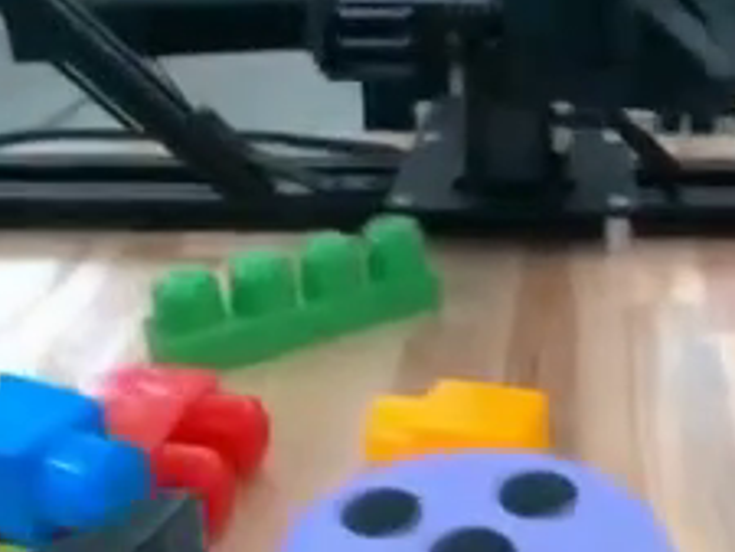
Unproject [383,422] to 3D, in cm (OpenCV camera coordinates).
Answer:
(0.6, 4.9, 35.2)

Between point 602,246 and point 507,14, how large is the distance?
0.824 feet

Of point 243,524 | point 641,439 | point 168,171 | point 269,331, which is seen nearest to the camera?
point 243,524

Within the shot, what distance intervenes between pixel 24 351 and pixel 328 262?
0.446 ft

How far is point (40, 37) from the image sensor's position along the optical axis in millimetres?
559

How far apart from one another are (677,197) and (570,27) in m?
0.265

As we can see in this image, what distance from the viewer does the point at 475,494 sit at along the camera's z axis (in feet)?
0.681

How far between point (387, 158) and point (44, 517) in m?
0.365

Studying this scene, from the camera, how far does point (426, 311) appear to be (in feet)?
1.578

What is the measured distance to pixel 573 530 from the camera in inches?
7.68

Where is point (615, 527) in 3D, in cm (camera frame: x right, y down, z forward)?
(4.7, 4.8, 19.5)

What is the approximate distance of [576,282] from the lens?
50.0 cm

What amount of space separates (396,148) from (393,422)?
30.7cm

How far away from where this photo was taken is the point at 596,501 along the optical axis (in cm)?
20.2

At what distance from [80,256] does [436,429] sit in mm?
291

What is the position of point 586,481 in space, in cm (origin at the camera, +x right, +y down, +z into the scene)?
(4.4, 4.1, 20.7)

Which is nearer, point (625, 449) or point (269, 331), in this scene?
point (625, 449)

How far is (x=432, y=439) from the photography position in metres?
0.339

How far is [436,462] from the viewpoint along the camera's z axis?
0.218m

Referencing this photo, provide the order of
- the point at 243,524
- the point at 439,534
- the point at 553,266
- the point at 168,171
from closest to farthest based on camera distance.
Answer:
the point at 439,534
the point at 243,524
the point at 553,266
the point at 168,171

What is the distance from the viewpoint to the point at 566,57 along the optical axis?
302 millimetres

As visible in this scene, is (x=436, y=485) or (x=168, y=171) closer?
(x=436, y=485)

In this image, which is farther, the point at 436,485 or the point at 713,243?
the point at 713,243
